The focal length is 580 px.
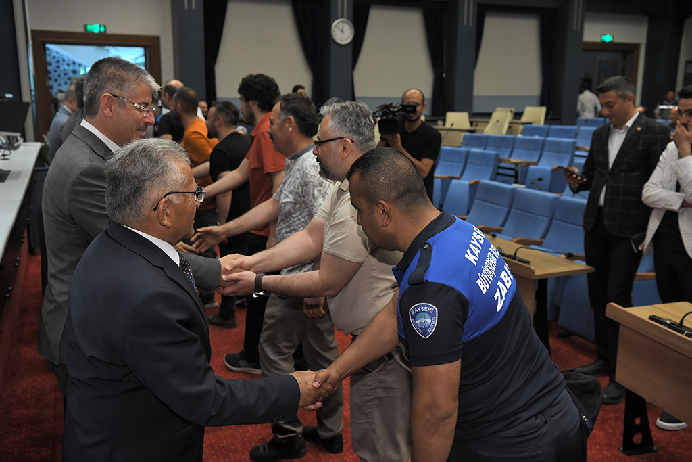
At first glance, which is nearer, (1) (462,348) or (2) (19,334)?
(1) (462,348)

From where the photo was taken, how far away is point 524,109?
1369cm

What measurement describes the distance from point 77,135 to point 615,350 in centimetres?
280

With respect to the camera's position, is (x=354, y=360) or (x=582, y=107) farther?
(x=582, y=107)

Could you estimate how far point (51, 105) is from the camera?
9961 millimetres

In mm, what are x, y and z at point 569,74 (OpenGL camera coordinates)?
(5151, 3600, -13398)

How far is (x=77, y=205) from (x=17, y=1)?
6.97 meters

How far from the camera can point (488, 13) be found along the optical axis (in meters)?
13.2

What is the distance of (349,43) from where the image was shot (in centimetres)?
1158

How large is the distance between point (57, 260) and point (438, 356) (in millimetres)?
1272

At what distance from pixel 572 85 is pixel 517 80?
4.05ft

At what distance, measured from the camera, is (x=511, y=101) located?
13.9m

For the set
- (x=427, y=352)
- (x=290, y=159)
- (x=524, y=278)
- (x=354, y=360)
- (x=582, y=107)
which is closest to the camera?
(x=427, y=352)

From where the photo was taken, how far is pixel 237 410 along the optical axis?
51.5 inches

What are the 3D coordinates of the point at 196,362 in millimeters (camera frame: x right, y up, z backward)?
(-315, -277, -1221)

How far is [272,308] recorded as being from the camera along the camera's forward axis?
2596 mm

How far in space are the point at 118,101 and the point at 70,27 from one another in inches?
375

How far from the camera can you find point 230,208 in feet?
12.7

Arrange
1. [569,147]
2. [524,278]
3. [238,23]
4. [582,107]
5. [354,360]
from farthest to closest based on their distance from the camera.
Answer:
[582,107] > [238,23] > [569,147] > [524,278] > [354,360]

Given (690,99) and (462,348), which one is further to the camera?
(690,99)

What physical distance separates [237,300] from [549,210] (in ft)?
8.01

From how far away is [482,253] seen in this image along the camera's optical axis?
4.47 ft

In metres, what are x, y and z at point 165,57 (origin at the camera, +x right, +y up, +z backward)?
(-3.33, 3.19, -10.69)
